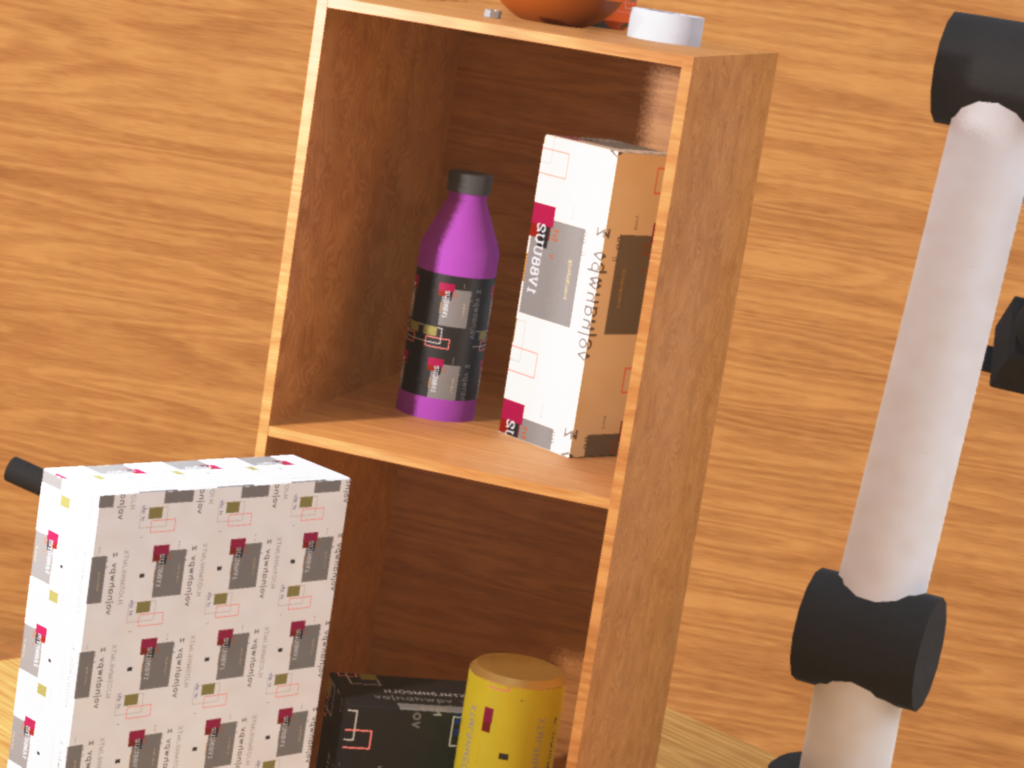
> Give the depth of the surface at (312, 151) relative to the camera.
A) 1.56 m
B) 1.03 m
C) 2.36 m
A) 1.56 m
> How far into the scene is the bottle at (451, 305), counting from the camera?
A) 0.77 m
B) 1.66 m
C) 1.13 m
B) 1.66 m
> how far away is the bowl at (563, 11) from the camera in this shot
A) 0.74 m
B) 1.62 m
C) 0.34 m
B) 1.62 m
